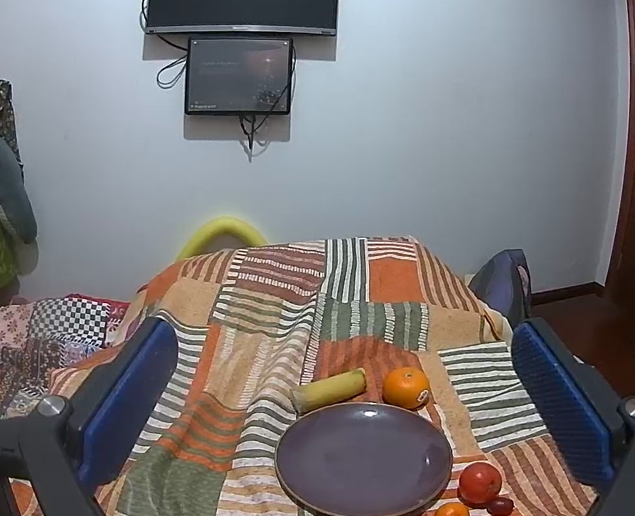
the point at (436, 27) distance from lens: 141.2 centimeters
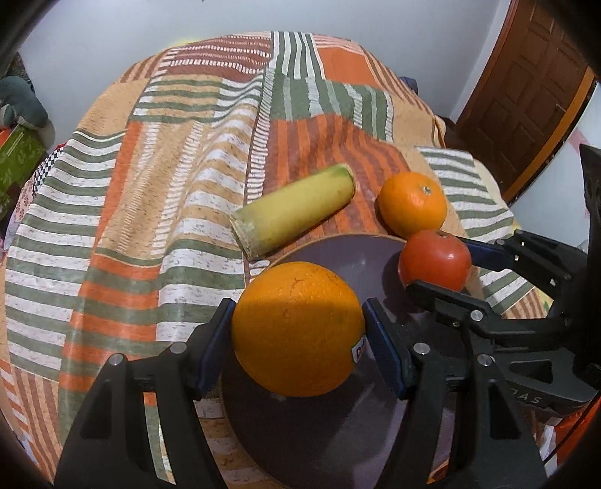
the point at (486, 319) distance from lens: 8.0 centimeters
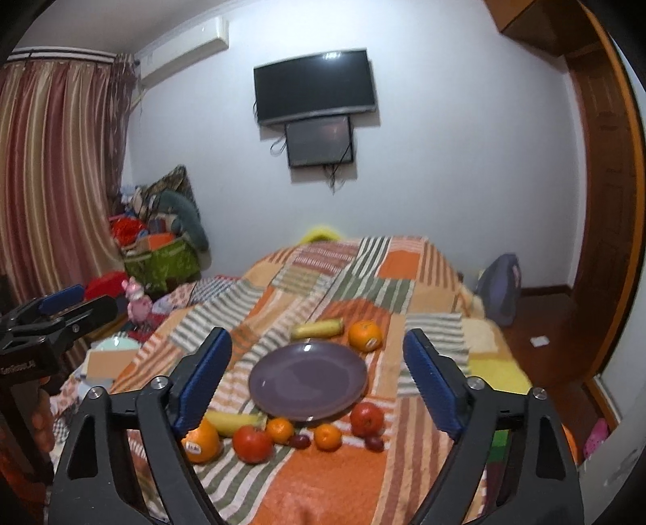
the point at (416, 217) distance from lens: 141.9 centimeters
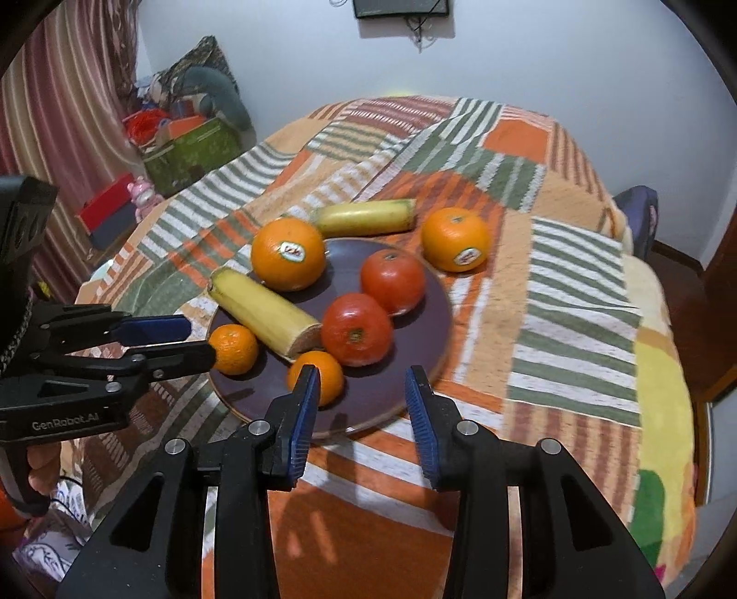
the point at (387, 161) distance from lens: 36.8 centimeters
